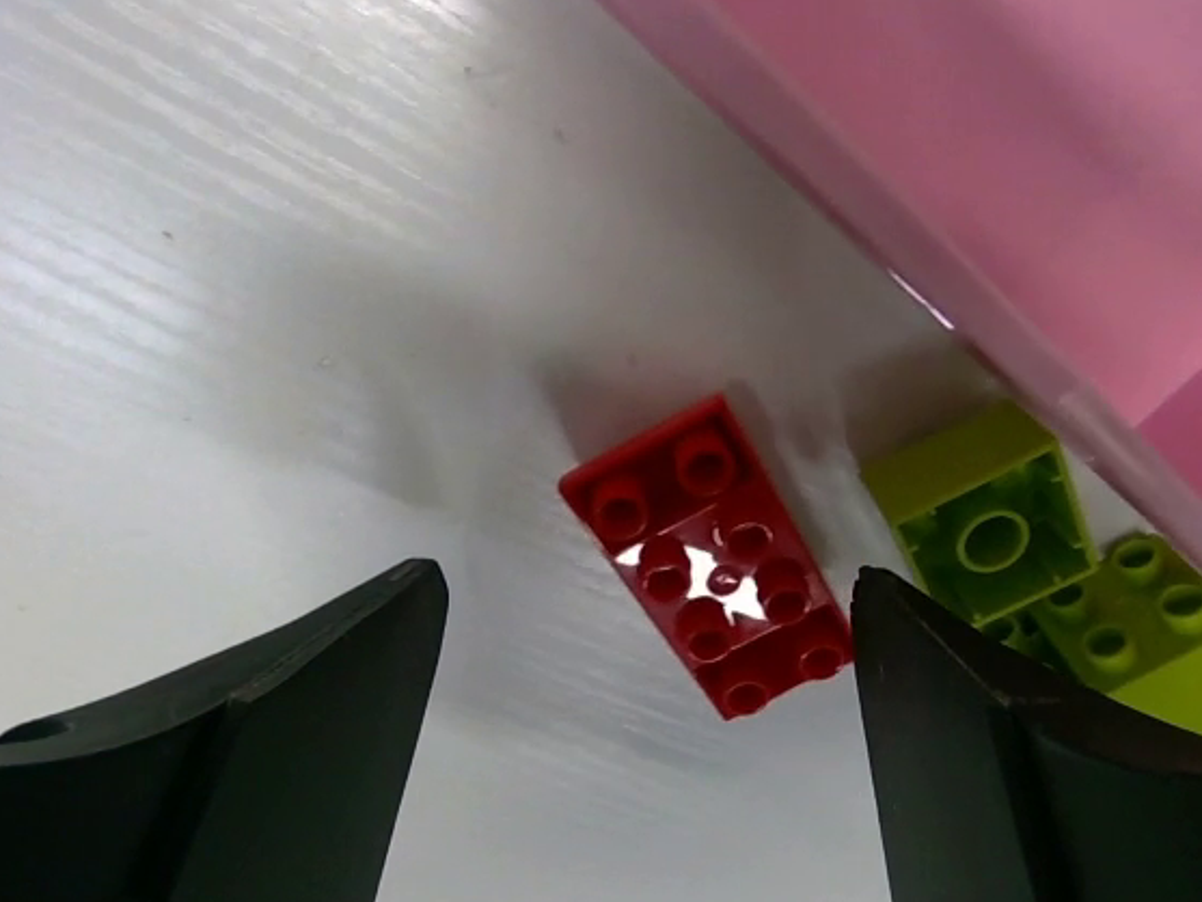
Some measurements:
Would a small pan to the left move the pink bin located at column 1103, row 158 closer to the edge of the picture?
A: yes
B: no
A
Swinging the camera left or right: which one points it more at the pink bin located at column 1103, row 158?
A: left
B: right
B
